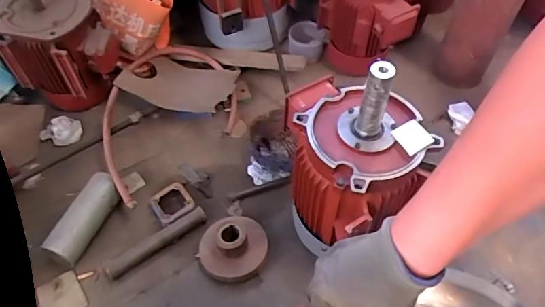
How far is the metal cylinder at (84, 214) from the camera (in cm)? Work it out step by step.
Endpoints: (111, 177), (53, 259)
Real size ≈ 25.3 cm
Apparent size = √((111 - 53)² + (259 - 177)²) = 100 px
Focal length ≈ 450 px
Depth = focal length × real size / apparent size = 450 × 25.3 / 100 = 113.8 cm
